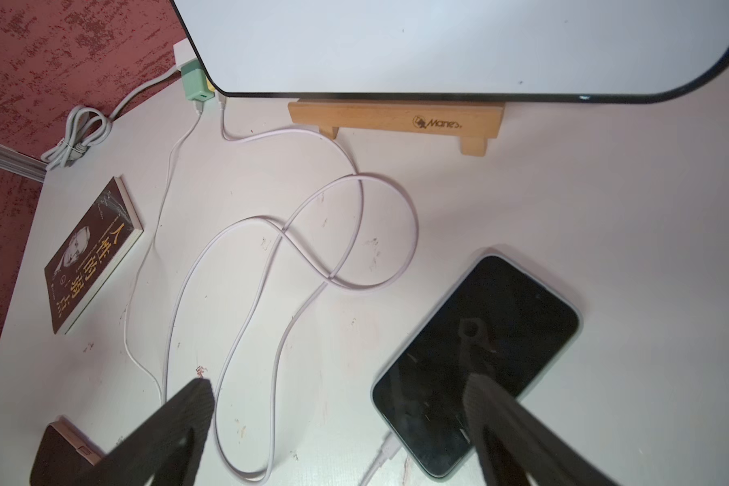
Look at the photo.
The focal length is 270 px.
<question>At what distance from the camera does the whiteboard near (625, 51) appear?
(a) 6.1 inches (b) 10.3 inches</question>
<answer>(a) 6.1 inches</answer>
<question>What's the horizontal offset of the phone near (500, 325) from the tool tip in this view?
(a) 4.7 inches right (b) 4.7 inches left</question>
<answer>(a) 4.7 inches right</answer>
<question>Operator question: how far should I jog the arm left/right and up/down to center on the wooden stand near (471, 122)?
(a) 3.9 inches left; 2.8 inches down (b) 3.9 inches right; 2.8 inches up (c) 3.9 inches left; 2.8 inches up (d) 3.9 inches right; 2.8 inches down</question>
<answer>(b) 3.9 inches right; 2.8 inches up</answer>
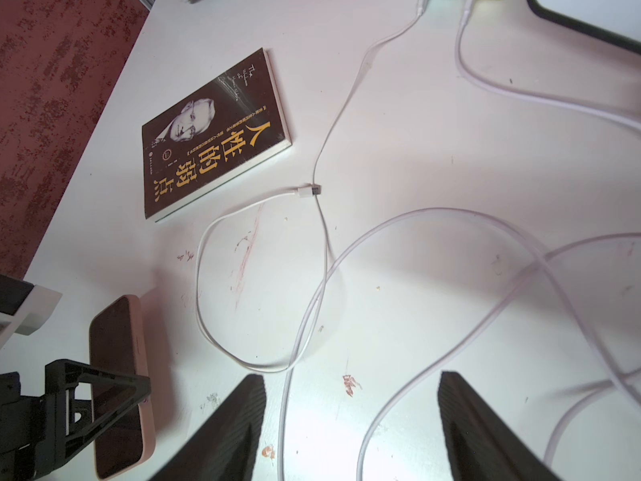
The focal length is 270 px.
<question>At what distance from the camera does the phone appear?
(a) 17.9 inches (b) 9.6 inches</question>
<answer>(b) 9.6 inches</answer>
<question>What's the horizontal offset of the phone from the tool tip in this view?
(a) 8.0 inches left (b) 8.0 inches right</question>
<answer>(a) 8.0 inches left</answer>
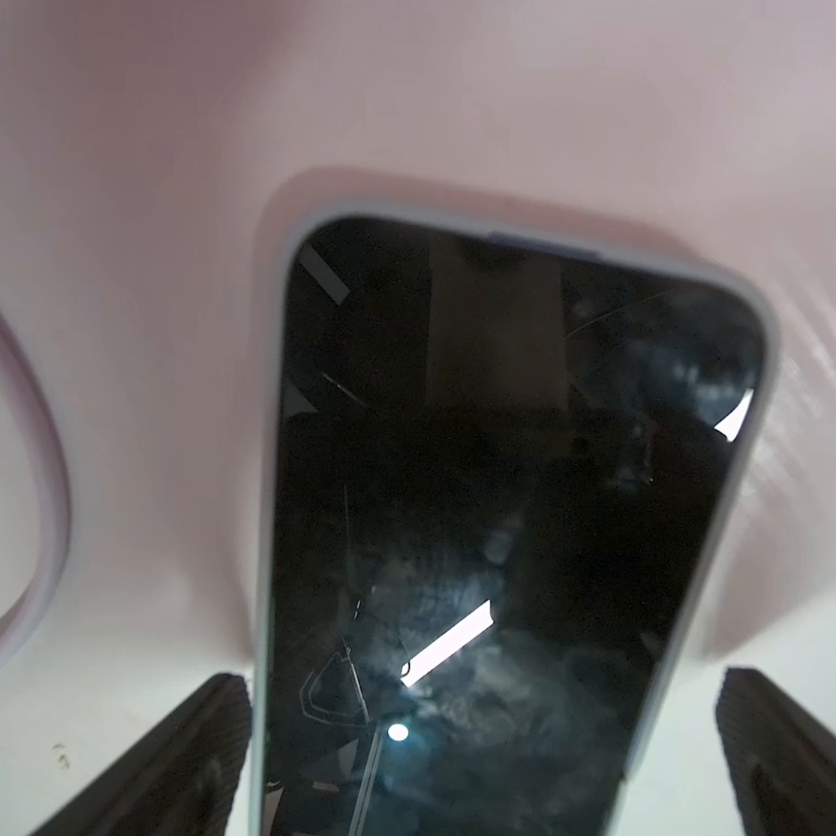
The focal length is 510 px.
<question>At what distance from the camera does the phone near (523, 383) appear?
(a) 3.1 inches (b) 1.6 inches</question>
<answer>(a) 3.1 inches</answer>
